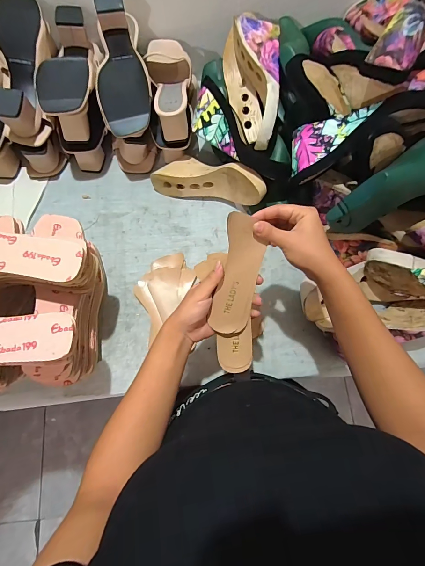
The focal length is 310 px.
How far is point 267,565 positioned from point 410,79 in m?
0.62

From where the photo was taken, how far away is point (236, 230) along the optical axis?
1.231 feet

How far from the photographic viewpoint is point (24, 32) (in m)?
0.53

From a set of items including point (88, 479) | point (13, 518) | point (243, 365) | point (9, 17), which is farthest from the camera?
point (13, 518)

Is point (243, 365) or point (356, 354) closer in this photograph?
point (356, 354)

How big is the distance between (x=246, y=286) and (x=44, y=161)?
1.679 feet

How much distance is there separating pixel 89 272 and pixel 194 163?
0.32 meters

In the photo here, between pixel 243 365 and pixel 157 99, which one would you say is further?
pixel 157 99

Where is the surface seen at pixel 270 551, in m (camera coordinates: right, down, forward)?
(0.029, 0.132, 0.150)

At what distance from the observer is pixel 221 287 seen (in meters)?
0.40

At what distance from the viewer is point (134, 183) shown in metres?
0.65

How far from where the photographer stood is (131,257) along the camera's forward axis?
1.950 ft

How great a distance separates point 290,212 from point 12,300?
468 mm

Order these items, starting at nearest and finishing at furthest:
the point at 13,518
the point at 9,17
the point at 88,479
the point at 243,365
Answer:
the point at 88,479 → the point at 243,365 → the point at 9,17 → the point at 13,518

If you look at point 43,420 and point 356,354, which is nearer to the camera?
point 356,354

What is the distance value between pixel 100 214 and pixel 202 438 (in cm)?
51.7

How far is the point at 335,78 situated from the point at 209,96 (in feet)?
0.71

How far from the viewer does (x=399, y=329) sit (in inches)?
19.22

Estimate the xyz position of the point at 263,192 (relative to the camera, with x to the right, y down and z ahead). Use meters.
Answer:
(0.088, -0.156, 0.531)

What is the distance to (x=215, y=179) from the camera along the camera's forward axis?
586 mm

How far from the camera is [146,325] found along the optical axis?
0.56 metres

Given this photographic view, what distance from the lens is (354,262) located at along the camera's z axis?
0.56m

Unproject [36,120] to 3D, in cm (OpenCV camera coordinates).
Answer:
(-31.7, -29.3, 55.0)
